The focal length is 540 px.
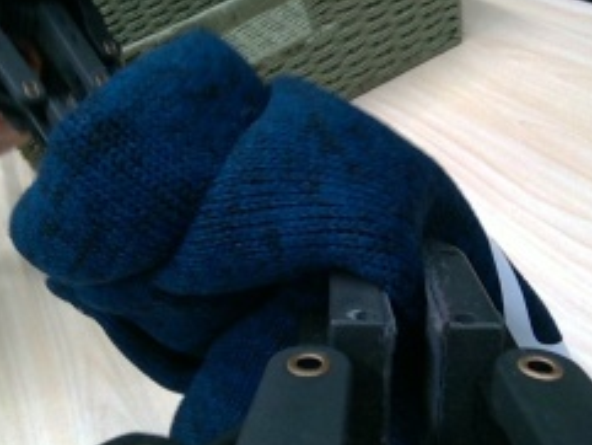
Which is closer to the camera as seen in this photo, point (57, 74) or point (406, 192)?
point (406, 192)

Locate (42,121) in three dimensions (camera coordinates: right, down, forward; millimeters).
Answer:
(-94, -37, 208)

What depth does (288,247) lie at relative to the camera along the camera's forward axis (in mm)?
93

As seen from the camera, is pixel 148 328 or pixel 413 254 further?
pixel 148 328

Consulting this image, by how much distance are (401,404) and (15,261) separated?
0.42m

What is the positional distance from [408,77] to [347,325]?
441mm

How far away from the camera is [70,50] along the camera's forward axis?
228 mm

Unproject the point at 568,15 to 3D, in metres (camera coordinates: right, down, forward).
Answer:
(0.258, -0.195, 0.489)

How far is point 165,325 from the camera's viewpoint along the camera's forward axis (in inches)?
4.52

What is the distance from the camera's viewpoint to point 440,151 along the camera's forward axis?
1.322 ft

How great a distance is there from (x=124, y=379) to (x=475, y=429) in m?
0.29

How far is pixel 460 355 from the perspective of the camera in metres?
0.07

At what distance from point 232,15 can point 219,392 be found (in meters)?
0.34

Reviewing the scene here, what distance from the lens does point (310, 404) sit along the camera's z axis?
0.205ft

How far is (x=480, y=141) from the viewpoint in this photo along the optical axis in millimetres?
399

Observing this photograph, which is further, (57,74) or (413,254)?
(57,74)

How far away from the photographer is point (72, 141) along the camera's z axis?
0.10 m

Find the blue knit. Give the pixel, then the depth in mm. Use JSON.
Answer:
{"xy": [224, 190], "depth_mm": 103}
